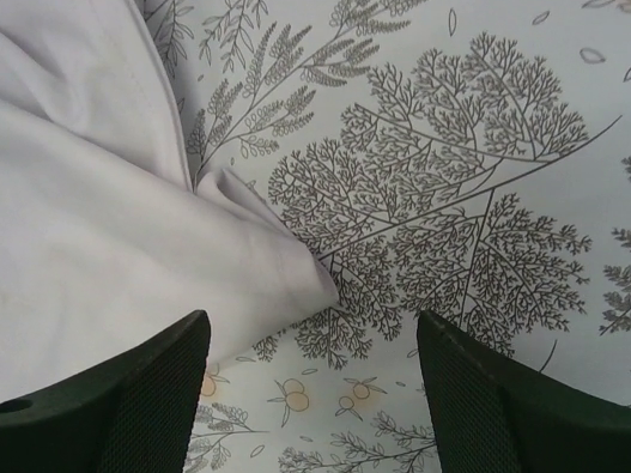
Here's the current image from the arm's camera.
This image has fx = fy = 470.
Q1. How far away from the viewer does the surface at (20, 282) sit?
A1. ~0.254m

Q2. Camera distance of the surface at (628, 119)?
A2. ~0.136m

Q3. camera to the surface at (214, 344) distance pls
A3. ~0.194m

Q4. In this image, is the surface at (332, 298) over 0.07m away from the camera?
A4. yes

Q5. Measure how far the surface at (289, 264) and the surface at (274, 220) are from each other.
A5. ~0.026m

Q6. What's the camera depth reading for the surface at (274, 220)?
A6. ~0.187m

